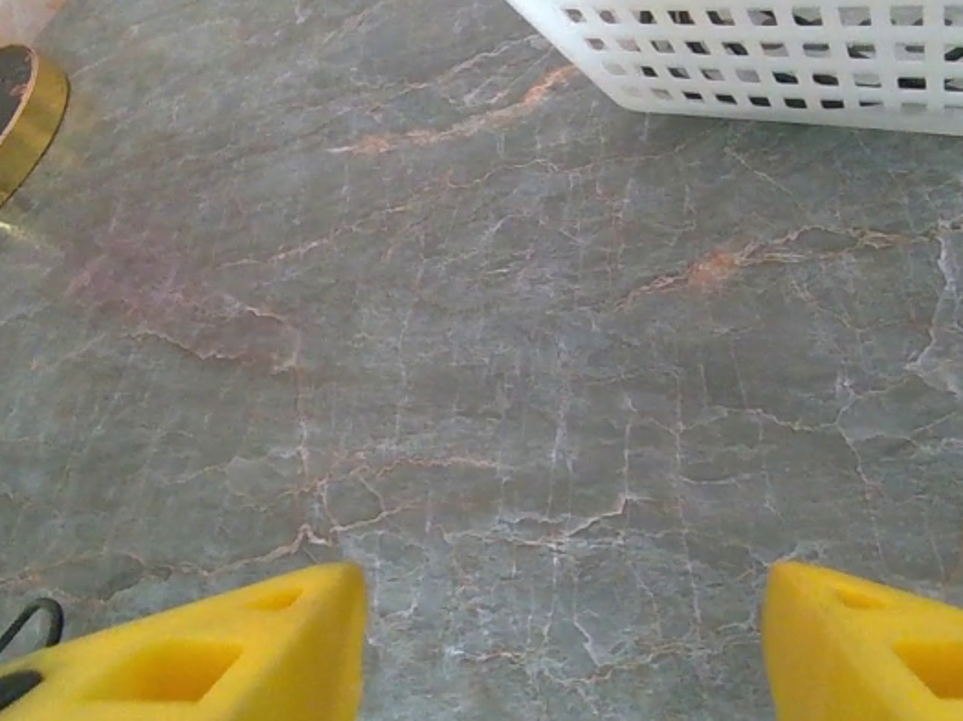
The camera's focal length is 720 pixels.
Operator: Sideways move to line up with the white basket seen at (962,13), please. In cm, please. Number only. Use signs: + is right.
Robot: 8.1
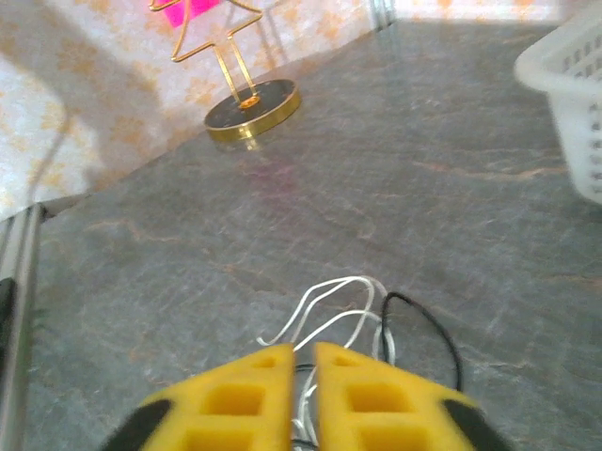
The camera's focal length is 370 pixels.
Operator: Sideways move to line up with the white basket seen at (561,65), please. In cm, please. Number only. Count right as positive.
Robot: 15.8
